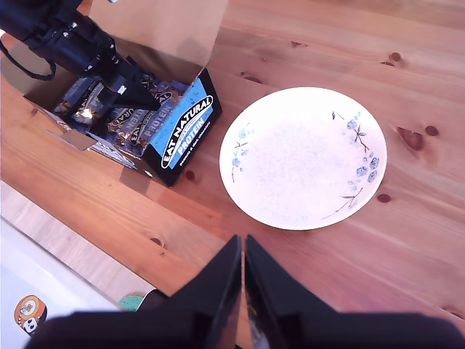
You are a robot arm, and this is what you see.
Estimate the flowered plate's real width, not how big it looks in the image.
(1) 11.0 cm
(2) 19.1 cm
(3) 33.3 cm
(2)

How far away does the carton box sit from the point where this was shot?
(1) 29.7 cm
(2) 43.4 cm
(2)

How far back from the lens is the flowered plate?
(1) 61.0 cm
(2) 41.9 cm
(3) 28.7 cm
(2)

